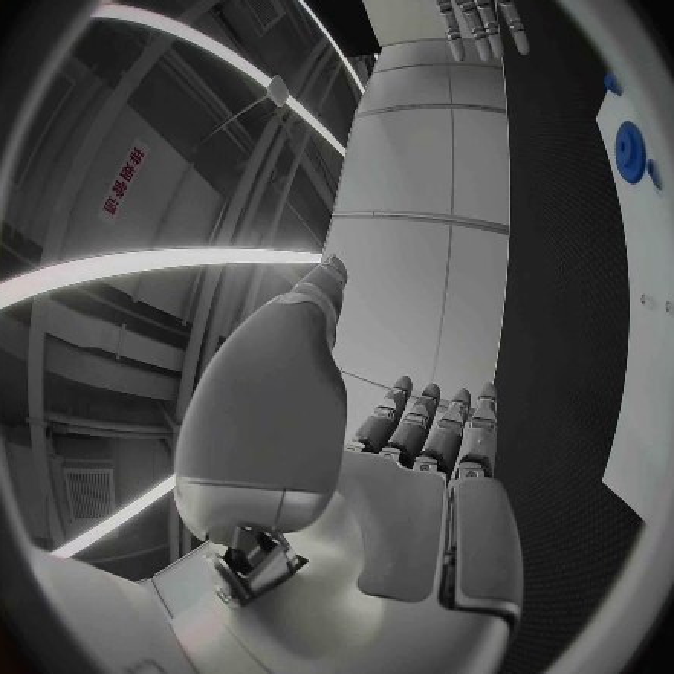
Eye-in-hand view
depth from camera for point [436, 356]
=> approx. 995 millimeters
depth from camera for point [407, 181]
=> approx. 1162 millimeters
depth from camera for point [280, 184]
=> approx. 2320 millimeters
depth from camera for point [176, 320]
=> approx. 1827 millimeters
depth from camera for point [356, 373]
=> approx. 1185 millimeters
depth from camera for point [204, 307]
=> approx. 1665 millimeters
